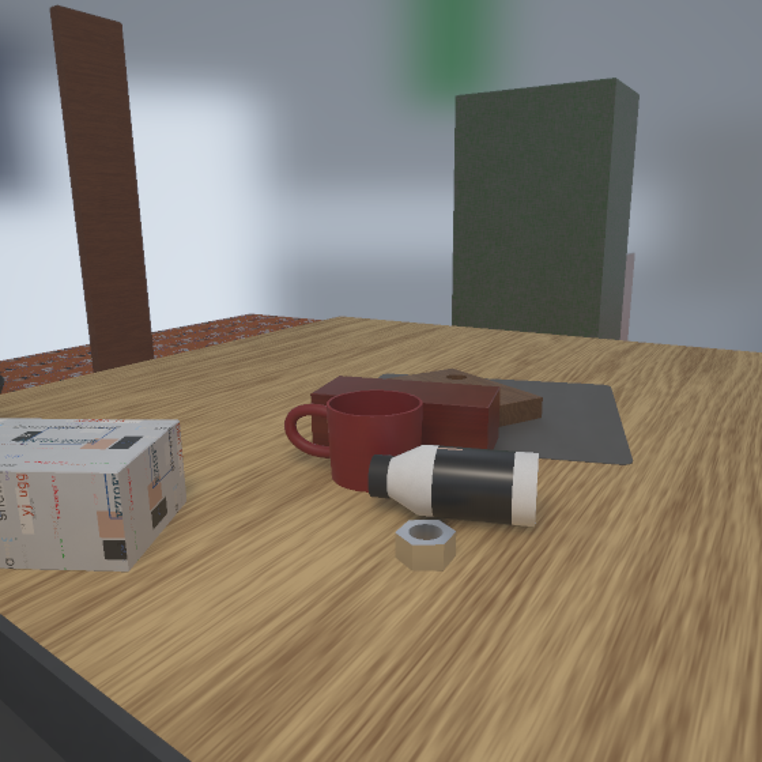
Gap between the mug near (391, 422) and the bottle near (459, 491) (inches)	0.4 in
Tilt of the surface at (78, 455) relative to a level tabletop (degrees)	0°
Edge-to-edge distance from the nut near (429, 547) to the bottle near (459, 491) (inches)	0.8 in
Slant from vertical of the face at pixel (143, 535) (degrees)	0°
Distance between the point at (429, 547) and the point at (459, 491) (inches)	2.2 in
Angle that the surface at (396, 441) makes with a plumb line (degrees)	2°
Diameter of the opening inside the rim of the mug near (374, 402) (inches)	2.8 in
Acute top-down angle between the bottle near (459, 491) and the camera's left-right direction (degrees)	14°
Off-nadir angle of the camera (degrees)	76°
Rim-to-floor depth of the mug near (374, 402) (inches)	2.2 in
